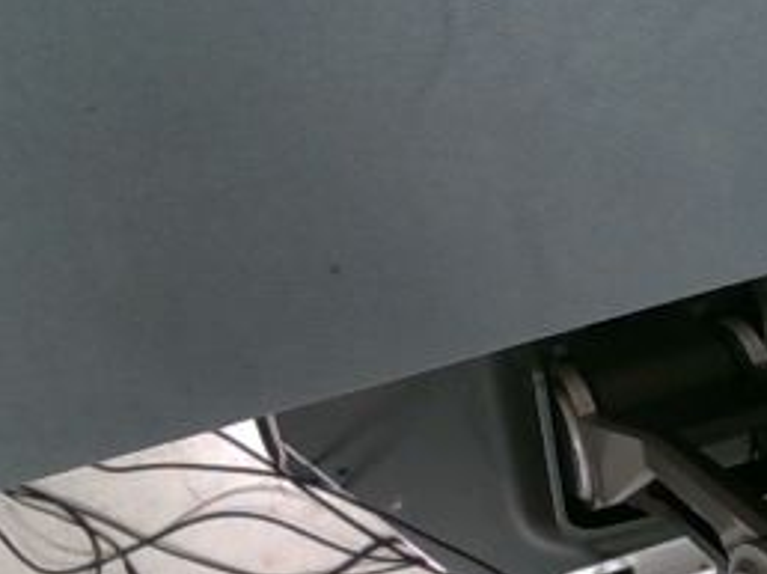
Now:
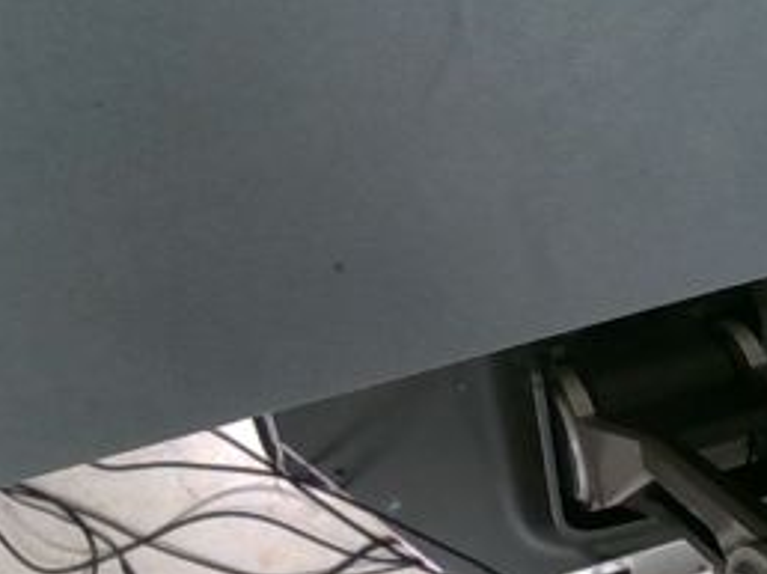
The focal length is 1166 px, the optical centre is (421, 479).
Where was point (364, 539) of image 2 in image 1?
[367, 539]
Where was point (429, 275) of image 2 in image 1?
[426, 276]
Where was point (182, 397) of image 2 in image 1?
[180, 400]
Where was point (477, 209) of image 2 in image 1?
[473, 210]
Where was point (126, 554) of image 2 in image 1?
[129, 555]
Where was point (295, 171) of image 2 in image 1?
[291, 173]
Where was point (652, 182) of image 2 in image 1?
[648, 182]
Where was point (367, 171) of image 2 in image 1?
[362, 172]
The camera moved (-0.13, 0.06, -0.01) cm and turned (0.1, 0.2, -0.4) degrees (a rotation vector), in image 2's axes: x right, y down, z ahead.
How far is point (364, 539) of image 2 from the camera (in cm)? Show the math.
Match in image 1: (367, 539)
Lens distortion: small
Without the rotation = (367, 539) rotated by (-0.1, -0.2, 0.4) degrees = (362, 541)
Disparity in x = 362 - 364 = -2 px, too small to triangulate
Depth by eye ~ 149.9 cm
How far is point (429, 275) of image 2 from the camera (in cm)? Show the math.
Match in image 1: (426, 276)
Lens distortion: small
Without the rotation = (426, 276) rotated by (-0.1, -0.2, 0.4) degrees = (423, 278)
Disparity in x = 423 - 429 = -6 px, too small to triangulate
Depth by eye ~ 26.0 cm
